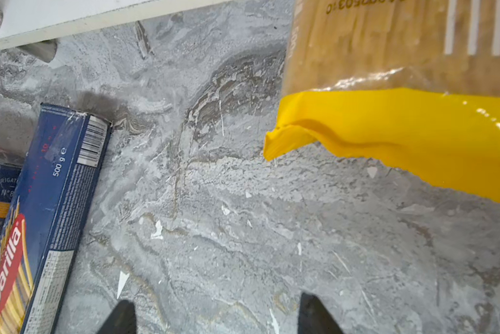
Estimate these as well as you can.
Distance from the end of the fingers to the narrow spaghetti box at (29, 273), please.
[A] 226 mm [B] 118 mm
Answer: [A]
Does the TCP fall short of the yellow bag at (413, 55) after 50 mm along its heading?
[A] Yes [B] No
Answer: [B]
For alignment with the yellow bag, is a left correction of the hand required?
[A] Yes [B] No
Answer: [B]
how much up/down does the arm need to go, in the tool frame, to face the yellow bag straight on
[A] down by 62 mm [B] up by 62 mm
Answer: [B]
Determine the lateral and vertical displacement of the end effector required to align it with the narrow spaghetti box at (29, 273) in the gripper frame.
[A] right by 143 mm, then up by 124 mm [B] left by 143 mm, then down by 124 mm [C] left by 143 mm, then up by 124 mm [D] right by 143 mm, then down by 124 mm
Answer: [B]
